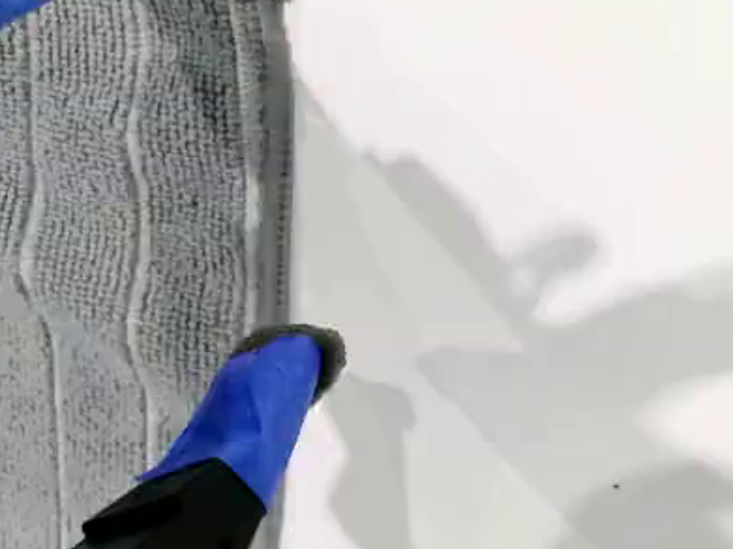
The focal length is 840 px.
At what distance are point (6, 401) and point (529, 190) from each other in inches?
5.43

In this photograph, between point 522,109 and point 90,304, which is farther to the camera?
point 90,304

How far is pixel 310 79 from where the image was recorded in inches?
6.05

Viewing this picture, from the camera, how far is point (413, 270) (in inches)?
6.41

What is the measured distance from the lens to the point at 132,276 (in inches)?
7.06

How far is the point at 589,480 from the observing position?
166 millimetres

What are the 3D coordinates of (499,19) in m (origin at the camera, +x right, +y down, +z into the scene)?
(0.022, -0.042, 0.138)

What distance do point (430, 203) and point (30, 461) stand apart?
0.13m

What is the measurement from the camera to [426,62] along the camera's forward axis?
0.15 metres

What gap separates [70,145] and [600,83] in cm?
10.3

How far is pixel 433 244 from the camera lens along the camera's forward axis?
0.16 meters

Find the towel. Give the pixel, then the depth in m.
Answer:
(49, 244), 0.181 m

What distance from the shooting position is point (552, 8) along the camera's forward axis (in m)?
0.13

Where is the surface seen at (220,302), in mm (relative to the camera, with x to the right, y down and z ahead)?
(-30, 6, 177)

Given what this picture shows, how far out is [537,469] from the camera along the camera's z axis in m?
0.17
